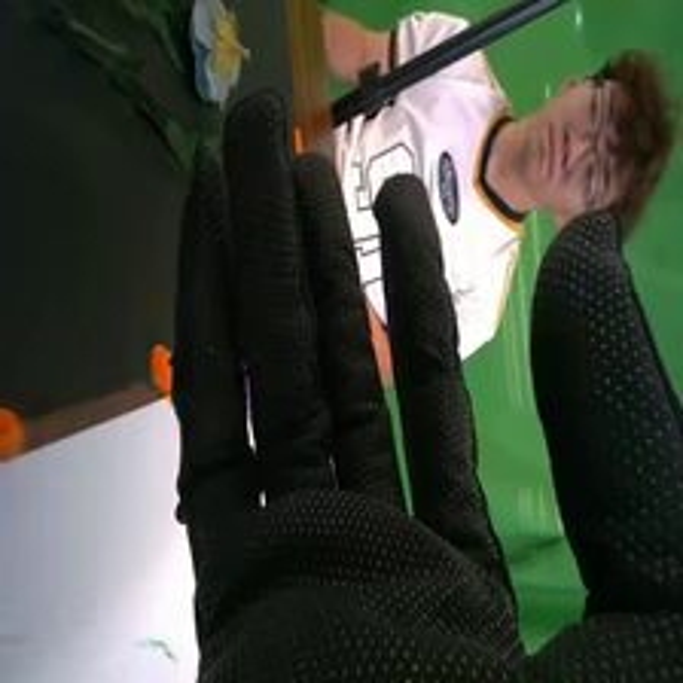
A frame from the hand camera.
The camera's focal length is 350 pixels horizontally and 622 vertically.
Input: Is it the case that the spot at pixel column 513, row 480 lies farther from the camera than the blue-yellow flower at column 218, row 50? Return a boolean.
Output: True
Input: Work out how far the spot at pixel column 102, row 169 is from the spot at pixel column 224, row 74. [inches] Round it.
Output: 4 inches
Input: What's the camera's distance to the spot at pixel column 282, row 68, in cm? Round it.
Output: 37 centimetres
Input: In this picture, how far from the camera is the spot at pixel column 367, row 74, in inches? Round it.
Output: 20 inches
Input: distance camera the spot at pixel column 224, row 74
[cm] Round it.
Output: 25 centimetres
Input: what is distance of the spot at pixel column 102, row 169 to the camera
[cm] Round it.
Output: 17 centimetres
